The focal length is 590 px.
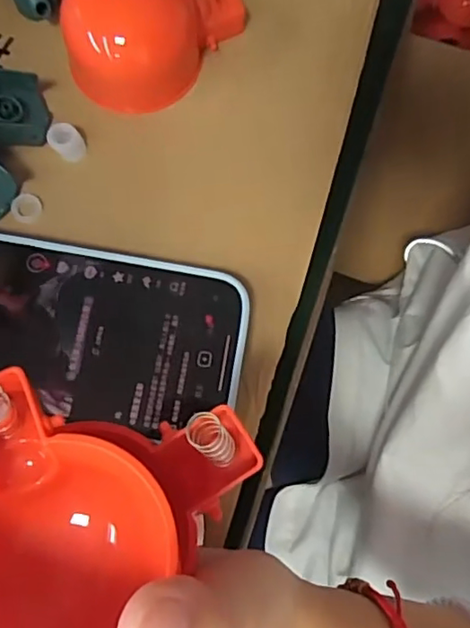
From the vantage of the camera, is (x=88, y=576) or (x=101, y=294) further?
(x=101, y=294)

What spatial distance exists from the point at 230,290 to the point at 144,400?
57 mm

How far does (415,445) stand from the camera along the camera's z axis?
325 mm

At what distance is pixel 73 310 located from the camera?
9.23 inches

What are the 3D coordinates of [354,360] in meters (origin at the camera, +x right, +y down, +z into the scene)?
(0.082, 0.032, 0.403)

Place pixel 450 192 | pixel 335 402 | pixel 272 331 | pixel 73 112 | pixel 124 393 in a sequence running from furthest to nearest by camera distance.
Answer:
1. pixel 450 192
2. pixel 335 402
3. pixel 73 112
4. pixel 272 331
5. pixel 124 393

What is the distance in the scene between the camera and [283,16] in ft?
0.980

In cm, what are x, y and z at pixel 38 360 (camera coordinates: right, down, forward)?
(-7.7, 1.8, 22.6)

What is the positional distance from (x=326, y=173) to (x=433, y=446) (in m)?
0.163

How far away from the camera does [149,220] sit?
0.851 ft

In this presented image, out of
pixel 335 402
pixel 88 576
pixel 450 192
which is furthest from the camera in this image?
pixel 450 192

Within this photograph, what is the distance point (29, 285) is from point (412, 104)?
338mm

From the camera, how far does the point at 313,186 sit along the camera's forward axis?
0.271 meters

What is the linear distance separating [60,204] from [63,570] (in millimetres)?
164

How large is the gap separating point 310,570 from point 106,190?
0.914 feet

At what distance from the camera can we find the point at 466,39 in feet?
2.142

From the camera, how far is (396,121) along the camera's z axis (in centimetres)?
46.0

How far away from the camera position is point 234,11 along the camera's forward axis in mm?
282

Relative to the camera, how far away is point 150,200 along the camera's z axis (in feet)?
0.861

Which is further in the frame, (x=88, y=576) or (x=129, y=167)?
(x=129, y=167)

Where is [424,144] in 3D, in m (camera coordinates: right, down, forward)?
(0.146, -0.130, 0.465)

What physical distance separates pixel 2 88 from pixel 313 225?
0.150 metres
